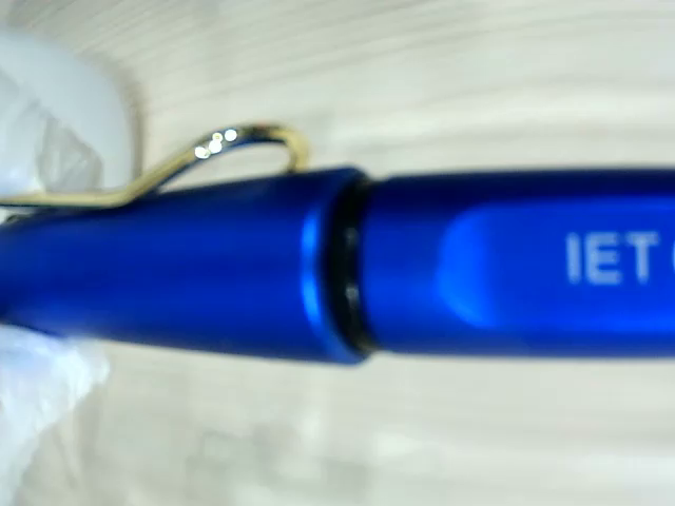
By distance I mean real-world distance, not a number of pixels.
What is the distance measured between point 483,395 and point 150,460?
81 millimetres

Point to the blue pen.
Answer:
(422, 264)

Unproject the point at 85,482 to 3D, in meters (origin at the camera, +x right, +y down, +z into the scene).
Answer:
(-0.076, 0.058, 0.144)

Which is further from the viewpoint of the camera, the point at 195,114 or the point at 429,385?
the point at 195,114

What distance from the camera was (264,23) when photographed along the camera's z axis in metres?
0.128

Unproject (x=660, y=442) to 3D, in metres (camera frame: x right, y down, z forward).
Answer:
(0.043, 0.025, 0.078)

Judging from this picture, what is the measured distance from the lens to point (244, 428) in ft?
0.383

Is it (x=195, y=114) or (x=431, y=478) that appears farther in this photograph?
(x=195, y=114)

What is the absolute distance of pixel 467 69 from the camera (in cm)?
10.1

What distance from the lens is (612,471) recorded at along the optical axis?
0.081 m

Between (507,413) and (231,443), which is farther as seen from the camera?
(231,443)

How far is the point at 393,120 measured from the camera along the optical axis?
10.8cm

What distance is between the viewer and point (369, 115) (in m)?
0.110

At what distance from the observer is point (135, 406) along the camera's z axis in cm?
13.5

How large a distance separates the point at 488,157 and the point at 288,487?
69 millimetres

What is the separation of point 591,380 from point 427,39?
6.5 cm

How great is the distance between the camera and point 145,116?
0.146 meters

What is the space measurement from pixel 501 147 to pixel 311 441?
2.37 inches
